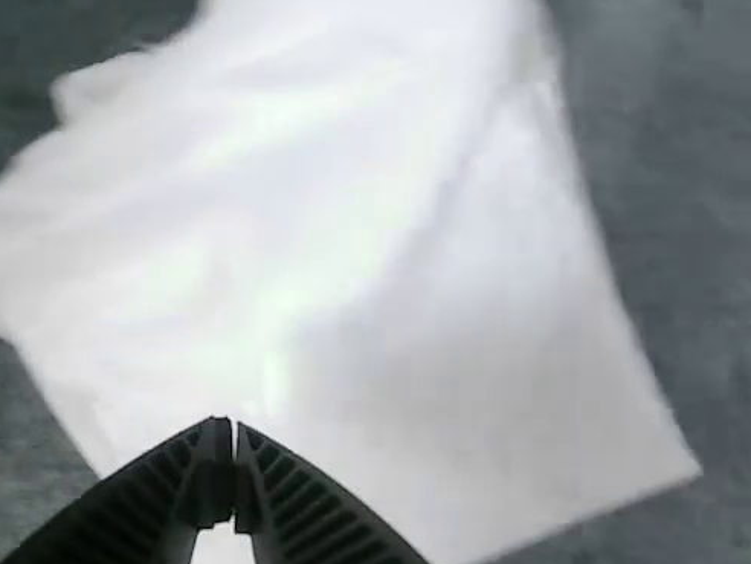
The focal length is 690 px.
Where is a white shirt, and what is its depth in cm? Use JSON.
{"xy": [310, 266], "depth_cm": 18.8}
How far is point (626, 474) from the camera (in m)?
0.217
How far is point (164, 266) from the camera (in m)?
0.187
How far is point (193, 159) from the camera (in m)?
0.176
